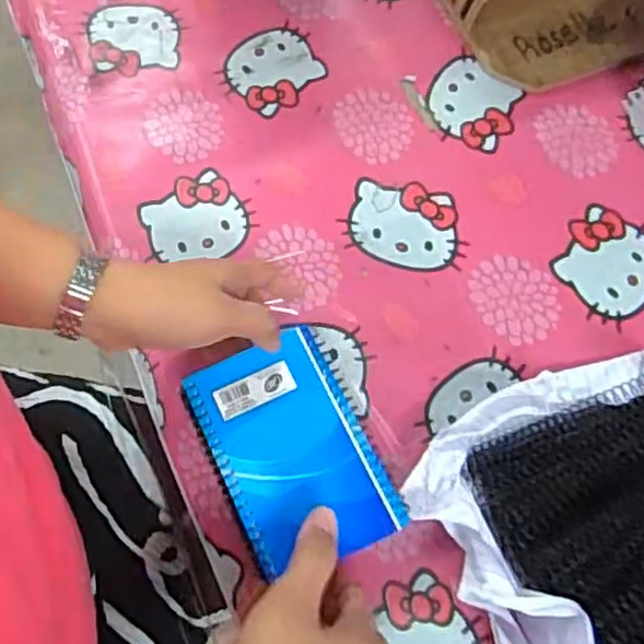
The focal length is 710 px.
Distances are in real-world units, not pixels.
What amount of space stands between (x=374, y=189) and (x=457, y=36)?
16.3cm

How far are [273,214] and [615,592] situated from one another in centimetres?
31.8

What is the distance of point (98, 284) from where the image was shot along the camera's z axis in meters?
0.38

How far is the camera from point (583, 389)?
0.54 m

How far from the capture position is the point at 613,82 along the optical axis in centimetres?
62.4

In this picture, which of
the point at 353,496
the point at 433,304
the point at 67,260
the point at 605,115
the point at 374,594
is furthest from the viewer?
the point at 605,115

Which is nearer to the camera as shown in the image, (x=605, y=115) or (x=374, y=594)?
(x=374, y=594)

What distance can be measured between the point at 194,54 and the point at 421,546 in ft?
1.36

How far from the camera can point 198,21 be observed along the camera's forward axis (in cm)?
58.6

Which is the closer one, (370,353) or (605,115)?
(370,353)

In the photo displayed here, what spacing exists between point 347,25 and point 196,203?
21.3 centimetres

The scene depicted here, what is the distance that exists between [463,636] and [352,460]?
0.445ft

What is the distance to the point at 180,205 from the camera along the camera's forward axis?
0.54 metres

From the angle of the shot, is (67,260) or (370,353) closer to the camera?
(67,260)

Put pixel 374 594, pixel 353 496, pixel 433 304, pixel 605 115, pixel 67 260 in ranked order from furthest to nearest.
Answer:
1. pixel 605 115
2. pixel 433 304
3. pixel 374 594
4. pixel 353 496
5. pixel 67 260

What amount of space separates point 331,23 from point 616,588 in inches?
17.92

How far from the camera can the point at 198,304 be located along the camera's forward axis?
396 mm

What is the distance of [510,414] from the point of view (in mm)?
515

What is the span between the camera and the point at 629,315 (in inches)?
22.67

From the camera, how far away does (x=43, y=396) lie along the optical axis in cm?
53.3

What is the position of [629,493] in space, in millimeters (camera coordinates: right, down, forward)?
(180, 100, 496)

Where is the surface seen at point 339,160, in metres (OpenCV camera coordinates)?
(0.013, -0.131, 0.574)

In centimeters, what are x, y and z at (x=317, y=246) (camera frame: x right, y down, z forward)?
(-0.5, -5.9, 55.3)
